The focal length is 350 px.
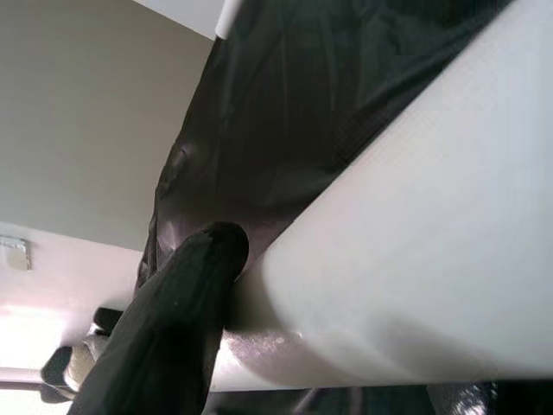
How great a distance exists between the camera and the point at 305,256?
0.07 metres

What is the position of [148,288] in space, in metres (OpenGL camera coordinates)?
(-0.024, -0.016, -0.065)

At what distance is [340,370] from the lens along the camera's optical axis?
0.243 ft

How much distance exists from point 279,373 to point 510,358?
4.6 centimetres

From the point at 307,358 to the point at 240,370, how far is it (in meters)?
0.02

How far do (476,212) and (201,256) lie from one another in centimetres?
5.4

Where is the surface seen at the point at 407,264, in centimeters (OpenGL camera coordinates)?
(2.6, -1.3, -6.9)

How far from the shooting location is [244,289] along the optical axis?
0.253 feet

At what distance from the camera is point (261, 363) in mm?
78

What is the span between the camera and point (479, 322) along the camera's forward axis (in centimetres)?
6.5

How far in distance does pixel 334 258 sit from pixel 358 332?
15 mm

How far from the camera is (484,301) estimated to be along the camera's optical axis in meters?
0.06

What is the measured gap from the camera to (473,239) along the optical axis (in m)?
0.06

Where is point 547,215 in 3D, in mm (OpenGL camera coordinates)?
(39, -2, -50)

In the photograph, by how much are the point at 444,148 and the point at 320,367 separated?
0.166ft

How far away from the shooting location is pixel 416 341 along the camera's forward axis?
0.07 meters

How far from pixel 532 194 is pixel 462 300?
0.91 inches

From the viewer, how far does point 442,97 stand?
0.06 meters
